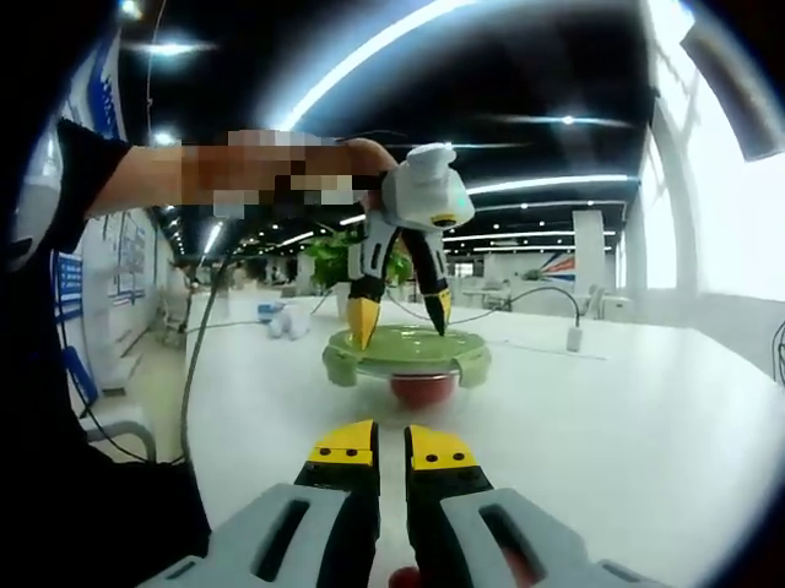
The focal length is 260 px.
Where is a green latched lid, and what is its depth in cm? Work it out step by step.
Position in the image: (401, 349)
Endpoints: (323, 355), (489, 357)
Size in pixels = sqrt((489 - 323)**2 + (357 - 355)**2) = 166 px
Physical size ~ 15.7 cm
Distance from the camera = focal length * physical size / size in pixels = 260 * 15.7 / 166 = 24.6 cm
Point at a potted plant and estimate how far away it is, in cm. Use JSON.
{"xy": [328, 250], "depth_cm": 69.1}
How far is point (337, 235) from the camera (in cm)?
75.9
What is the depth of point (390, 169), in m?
0.246
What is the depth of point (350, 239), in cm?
75.2
